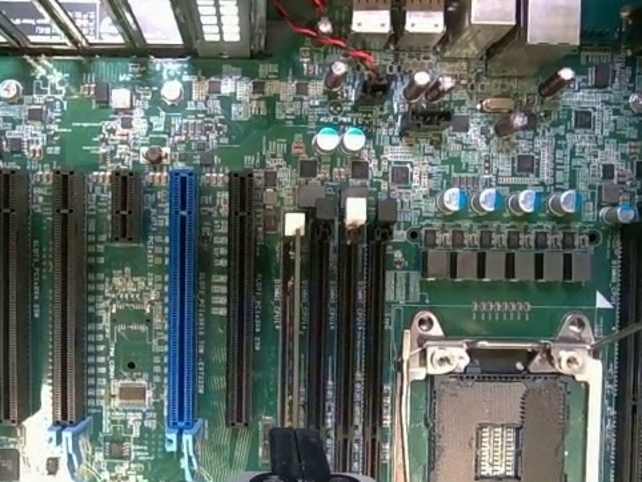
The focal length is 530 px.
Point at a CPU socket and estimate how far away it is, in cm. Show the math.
Position in the image: (496, 426)
Opposite edges: (400, 428), (601, 428)
Apparent size = 601 - 400 = 201 px
Actual size ~ 7.6 cm
Distance = focal length * actual size / apparent size = 530 * 7.6 / 201 = 20.0 cm
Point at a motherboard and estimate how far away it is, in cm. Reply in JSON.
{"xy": [136, 157], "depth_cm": 19.1}
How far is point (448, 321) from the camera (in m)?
0.192
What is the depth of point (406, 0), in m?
0.173
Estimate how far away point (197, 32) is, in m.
0.171
